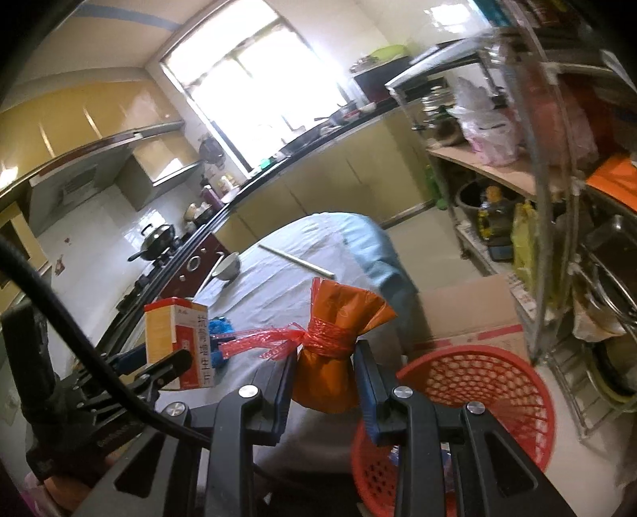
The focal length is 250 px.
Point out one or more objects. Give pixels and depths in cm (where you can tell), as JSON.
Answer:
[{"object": "carton", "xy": [175, 342], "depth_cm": 16.5}, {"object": "red mesh basket", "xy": [478, 382]}, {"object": "orange plastic bag", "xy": [331, 354], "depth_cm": 10.2}]

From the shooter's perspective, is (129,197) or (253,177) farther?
(253,177)

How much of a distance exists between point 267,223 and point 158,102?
5.250 ft

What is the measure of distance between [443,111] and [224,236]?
1.356m

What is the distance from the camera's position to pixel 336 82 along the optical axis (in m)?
1.691

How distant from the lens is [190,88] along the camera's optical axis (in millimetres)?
1668

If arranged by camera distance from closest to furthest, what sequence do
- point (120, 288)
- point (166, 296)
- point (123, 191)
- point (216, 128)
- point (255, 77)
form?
point (166, 296) → point (120, 288) → point (123, 191) → point (255, 77) → point (216, 128)

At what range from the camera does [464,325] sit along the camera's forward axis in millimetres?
405

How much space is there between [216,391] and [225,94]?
90.33 inches

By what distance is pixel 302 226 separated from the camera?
2.620 feet

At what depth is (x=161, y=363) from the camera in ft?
0.452

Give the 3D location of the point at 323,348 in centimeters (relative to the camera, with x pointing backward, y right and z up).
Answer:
(-10.3, 0.2, -3.9)

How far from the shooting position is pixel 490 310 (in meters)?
0.392

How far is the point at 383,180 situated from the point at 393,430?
160.7cm

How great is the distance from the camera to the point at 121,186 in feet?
4.466

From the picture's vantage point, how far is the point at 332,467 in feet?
0.757

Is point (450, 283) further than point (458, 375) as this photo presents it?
Yes

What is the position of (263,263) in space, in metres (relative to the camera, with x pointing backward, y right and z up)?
(-0.737, -0.165, -0.015)
